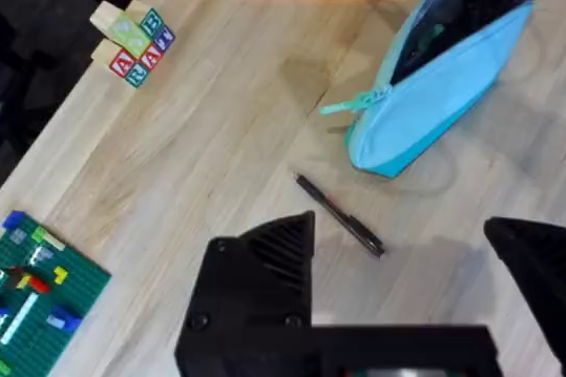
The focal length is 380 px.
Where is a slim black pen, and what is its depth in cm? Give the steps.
Location: (339, 213)
Opposite edges: (296, 173), (383, 254)
Span in the image = √((383 - 296)² + (254 - 173)²) = 119 px
True span ≈ 13.3 cm
Distance = focal length · true span / span in the image = 380 · 13.3 / 119 = 42.5 cm
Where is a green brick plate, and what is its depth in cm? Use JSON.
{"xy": [34, 288], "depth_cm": 45.1}
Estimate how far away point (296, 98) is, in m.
0.475
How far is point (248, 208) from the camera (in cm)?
44.9
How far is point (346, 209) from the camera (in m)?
0.433
